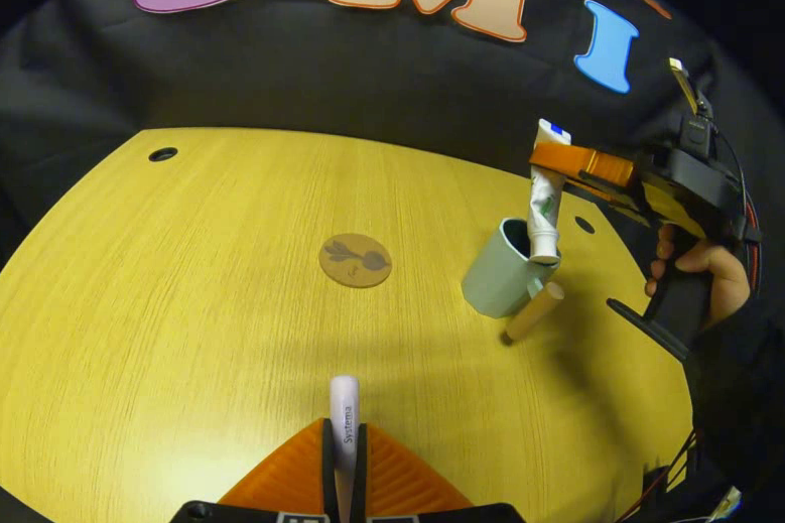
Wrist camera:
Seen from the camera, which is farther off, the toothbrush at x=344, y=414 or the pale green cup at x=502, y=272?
My answer is the pale green cup.
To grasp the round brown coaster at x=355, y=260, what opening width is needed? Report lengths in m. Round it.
Looks like 0.08 metres.
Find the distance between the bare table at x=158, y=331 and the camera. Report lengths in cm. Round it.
It's roughly 26 centimetres from the lens.
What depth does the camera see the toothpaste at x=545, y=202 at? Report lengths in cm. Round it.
22 centimetres, roughly.
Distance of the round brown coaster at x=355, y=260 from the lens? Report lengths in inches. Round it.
Approximately 14 inches.
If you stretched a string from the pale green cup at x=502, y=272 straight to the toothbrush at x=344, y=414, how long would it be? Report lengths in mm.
~220 millimetres
